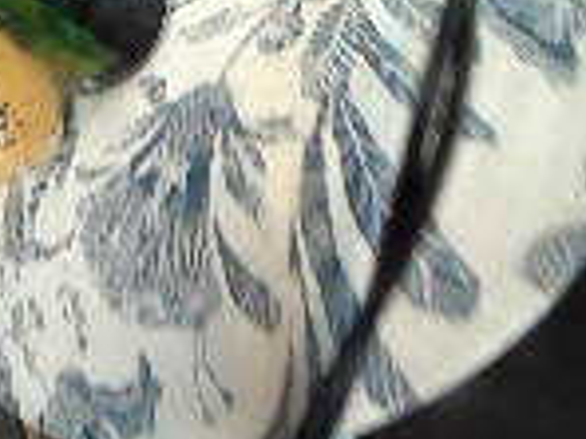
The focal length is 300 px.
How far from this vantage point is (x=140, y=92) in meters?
0.116

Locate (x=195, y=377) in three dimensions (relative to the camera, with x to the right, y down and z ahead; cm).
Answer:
(-2.8, 4.9, 8.1)

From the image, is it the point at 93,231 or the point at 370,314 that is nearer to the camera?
the point at 370,314

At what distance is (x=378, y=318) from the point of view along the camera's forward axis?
0.236 ft

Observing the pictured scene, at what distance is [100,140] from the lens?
0.117 meters

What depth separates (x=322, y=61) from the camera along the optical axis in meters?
0.092

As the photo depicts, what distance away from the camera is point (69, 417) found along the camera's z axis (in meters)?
0.092

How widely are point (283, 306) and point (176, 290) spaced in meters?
0.035

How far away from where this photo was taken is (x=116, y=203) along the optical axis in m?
0.105

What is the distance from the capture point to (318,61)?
3.65 inches

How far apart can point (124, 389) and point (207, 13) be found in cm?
16.1

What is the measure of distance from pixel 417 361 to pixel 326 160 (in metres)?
0.058

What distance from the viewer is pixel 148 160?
4.12 inches

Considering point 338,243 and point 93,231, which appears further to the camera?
point 93,231

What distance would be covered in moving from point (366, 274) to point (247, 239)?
3.4cm

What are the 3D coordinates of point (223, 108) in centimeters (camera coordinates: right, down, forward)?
(-2.3, -3.9, 9.9)

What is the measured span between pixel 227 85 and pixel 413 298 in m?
0.091

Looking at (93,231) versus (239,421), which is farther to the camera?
(93,231)

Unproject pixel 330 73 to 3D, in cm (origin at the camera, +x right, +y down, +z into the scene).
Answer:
(1.3, -4.6, 9.0)

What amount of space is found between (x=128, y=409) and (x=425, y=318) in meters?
0.100

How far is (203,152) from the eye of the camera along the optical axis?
0.097m
